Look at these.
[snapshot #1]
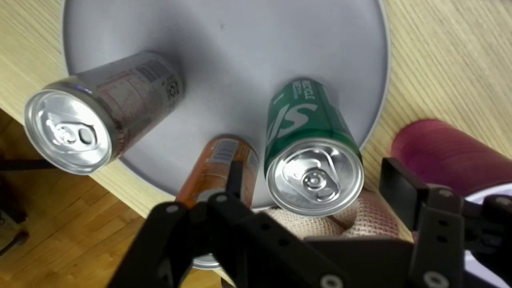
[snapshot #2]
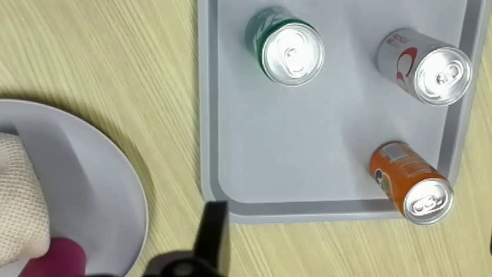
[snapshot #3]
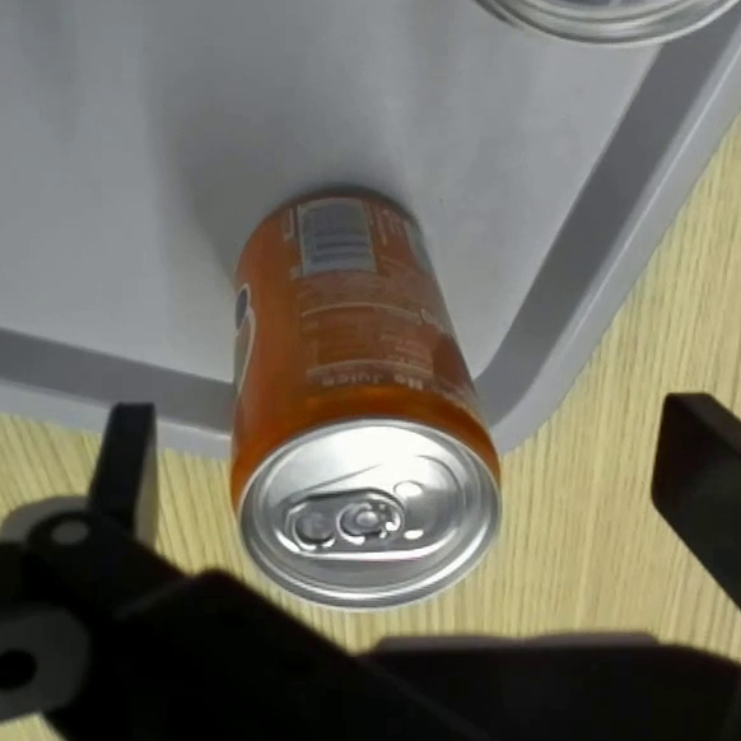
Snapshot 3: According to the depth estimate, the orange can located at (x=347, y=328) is 20 centimetres from the camera.
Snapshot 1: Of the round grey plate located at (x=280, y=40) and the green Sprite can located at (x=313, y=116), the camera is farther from the round grey plate.
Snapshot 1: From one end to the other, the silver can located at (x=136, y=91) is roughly 11 centimetres.
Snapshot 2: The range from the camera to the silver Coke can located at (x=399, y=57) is 47 centimetres.
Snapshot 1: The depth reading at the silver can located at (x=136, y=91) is 19 centimetres.
